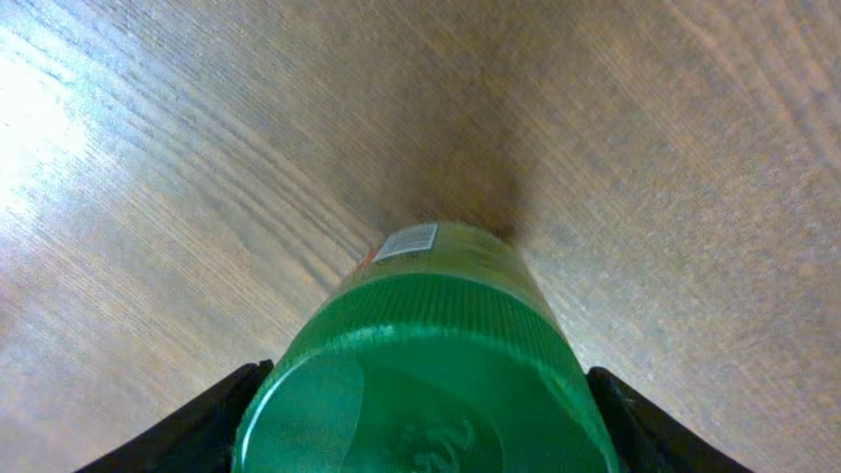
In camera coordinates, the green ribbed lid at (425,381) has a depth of 3 inches.
